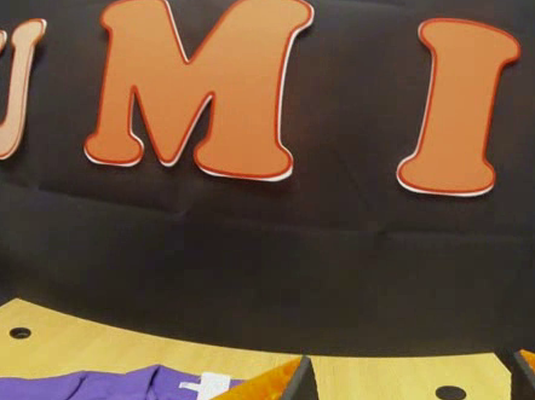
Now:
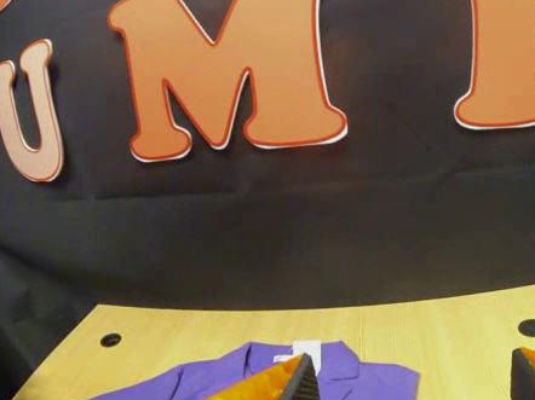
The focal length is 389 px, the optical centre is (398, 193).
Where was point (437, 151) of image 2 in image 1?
[374, 207]
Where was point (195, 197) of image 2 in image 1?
[133, 209]
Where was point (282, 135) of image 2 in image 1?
[229, 165]
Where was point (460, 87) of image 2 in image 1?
[407, 147]
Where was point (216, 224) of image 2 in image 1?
[145, 241]
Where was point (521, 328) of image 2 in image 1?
[438, 393]
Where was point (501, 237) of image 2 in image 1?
[424, 301]
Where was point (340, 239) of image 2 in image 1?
[263, 280]
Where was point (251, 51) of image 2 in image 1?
[219, 76]
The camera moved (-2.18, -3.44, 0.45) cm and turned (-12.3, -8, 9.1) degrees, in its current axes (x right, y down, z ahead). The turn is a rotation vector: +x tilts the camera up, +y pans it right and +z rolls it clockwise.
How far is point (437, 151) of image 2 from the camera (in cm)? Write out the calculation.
Match in image 1: (374, 207)
Lens distortion: too large to triangulate
Depth by eye ≈ 58.4 cm
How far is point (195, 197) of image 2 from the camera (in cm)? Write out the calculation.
Match in image 1: (133, 209)
Lens distortion: too large to triangulate
Depth by eye ≈ 58.2 cm
